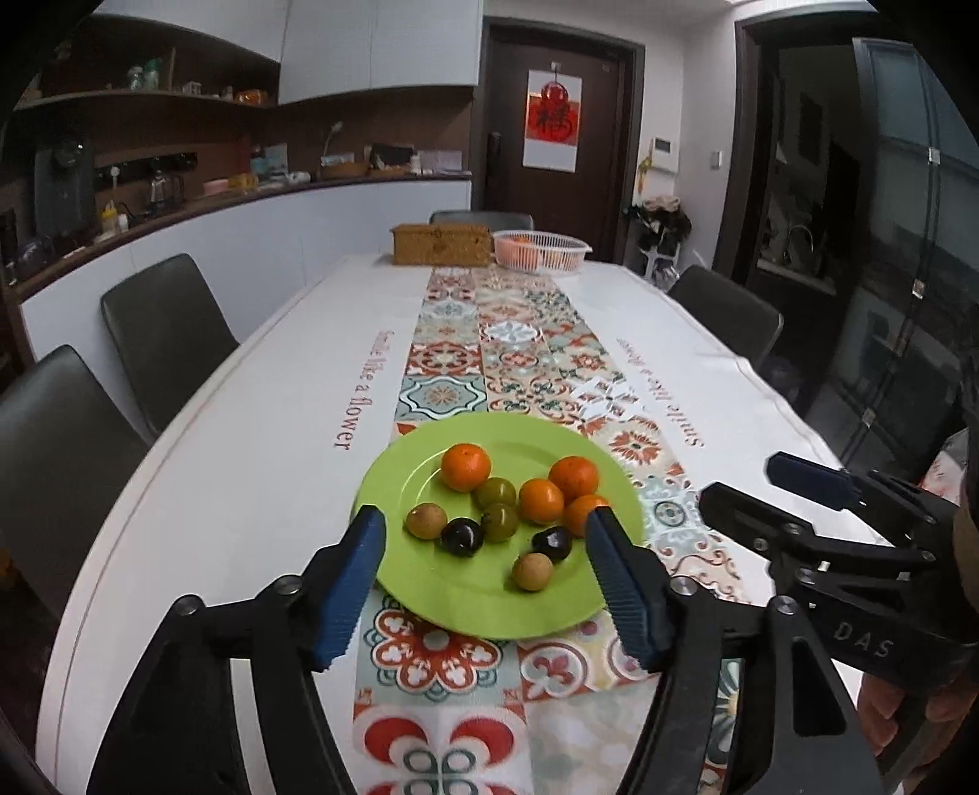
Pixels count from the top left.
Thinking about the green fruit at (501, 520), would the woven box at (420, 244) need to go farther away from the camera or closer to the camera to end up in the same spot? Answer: closer
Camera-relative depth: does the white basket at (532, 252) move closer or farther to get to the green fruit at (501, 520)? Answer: closer
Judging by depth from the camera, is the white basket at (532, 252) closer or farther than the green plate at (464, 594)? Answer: farther
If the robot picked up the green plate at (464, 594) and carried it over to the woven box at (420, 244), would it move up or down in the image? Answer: up
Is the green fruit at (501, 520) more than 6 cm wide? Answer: nope
